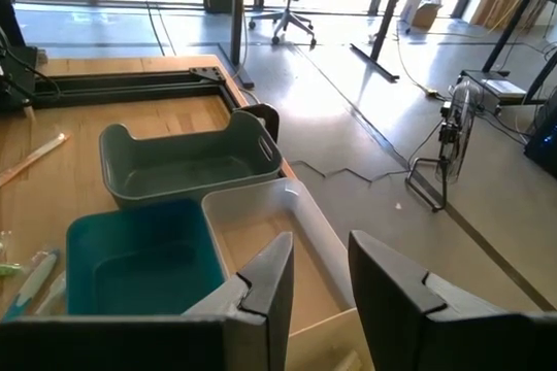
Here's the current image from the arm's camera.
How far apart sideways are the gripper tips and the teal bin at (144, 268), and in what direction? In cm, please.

left 17.7 cm

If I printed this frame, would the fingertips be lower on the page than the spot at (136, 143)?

yep

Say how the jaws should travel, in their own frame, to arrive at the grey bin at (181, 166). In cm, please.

left 17.6 cm / down 9.0 cm / forward 37.0 cm

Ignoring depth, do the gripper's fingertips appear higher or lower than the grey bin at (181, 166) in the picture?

lower

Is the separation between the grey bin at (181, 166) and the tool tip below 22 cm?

nope

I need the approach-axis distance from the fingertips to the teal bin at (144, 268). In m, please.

0.218 m

